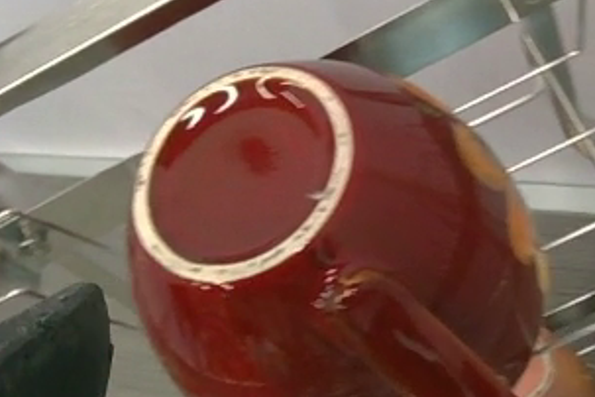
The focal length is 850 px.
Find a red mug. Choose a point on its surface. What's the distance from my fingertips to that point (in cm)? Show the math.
Where the fingertips would meet: at (355, 302), depth ≈ 14.9 cm
Red mug: at (338, 262), depth ≈ 18.0 cm
Ahead = object depth - fingertip depth = 18.0 - 14.9 = 3.1 cm
Right of the fingertips ≈ -0.4 cm
Down from the fingertips ≈ -0.5 cm
Distance = sqrt(ahead^2 + right^2 + down^2) = sqrt(3.1^2 + (-0.4)^2 + (-0.5)^2) = 3.2 cm
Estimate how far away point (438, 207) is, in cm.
19.5
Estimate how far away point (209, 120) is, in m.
0.20
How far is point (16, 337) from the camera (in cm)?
11.2
